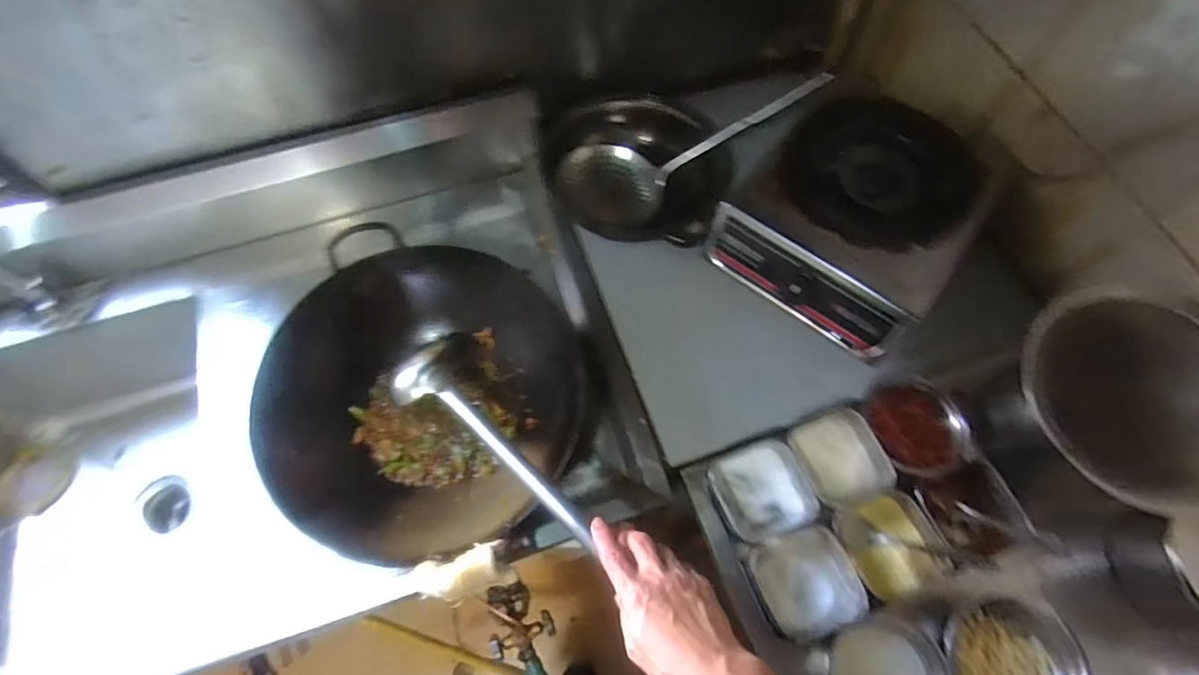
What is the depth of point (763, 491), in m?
0.681
